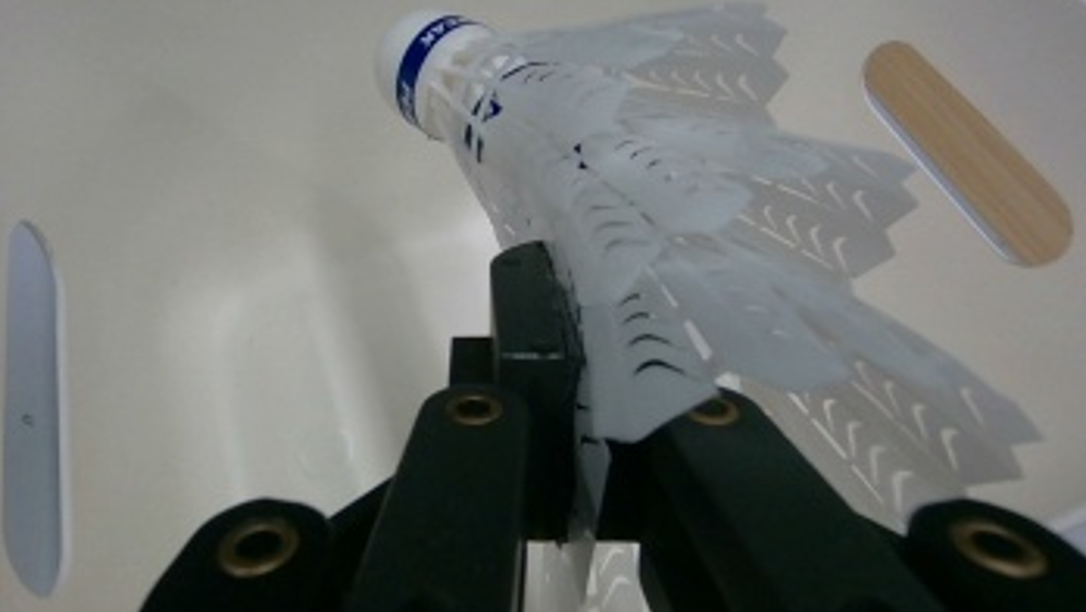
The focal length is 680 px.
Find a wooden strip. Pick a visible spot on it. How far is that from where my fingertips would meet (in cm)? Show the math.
Where the fingertips would meet: pixel (548, 298), depth ≈ 11.2 cm
Wooden strip: pixel (1000, 188), depth ≈ 19.5 cm
Forward = object depth - fingertip depth = 19.5 - 11.2 = 8.3 cm
Right of the fingertips ≈ 13.7 cm
Down from the fingertips ≈ -2.7 cm
Distance = sqrt(forward^2 + right^2 + down^2) = sqrt(8.3^2 + 13.7^2 + (-2.7)^2) = 16.2 cm
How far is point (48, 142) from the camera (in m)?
0.166
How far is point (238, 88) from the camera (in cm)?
20.2
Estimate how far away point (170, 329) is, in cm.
23.5
